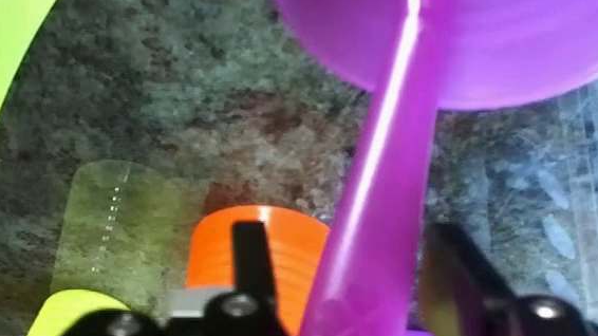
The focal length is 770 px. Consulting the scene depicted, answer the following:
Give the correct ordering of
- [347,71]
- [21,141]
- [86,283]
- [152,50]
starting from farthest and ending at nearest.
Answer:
[86,283] → [21,141] → [152,50] → [347,71]

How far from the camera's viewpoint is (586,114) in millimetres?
288

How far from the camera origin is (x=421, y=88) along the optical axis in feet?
0.529

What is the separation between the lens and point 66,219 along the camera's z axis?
374 mm

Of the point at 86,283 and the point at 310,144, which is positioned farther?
the point at 86,283

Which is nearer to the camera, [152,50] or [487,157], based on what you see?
[152,50]

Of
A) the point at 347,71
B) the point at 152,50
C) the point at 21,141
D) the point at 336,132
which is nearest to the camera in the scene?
the point at 347,71

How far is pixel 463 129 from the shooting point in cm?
29.9

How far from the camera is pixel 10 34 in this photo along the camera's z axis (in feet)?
0.918

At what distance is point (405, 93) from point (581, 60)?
0.033m

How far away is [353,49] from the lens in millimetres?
165

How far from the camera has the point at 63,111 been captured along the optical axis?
312 millimetres

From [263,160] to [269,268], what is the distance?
181 mm

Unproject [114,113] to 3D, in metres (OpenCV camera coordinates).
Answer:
(-0.075, -0.022, 0.310)

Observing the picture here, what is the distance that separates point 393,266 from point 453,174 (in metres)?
0.162

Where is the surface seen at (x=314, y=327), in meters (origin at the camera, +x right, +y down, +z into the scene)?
(0.003, 0.033, 0.159)

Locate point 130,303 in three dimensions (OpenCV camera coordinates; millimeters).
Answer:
(-97, 78, 433)

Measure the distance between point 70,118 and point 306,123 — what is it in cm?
9.9

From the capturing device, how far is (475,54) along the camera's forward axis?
6.50 inches

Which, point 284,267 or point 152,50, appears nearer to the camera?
point 152,50

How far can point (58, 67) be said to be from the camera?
29.3 centimetres

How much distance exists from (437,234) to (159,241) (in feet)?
0.770

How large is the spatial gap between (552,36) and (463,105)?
0.021 metres
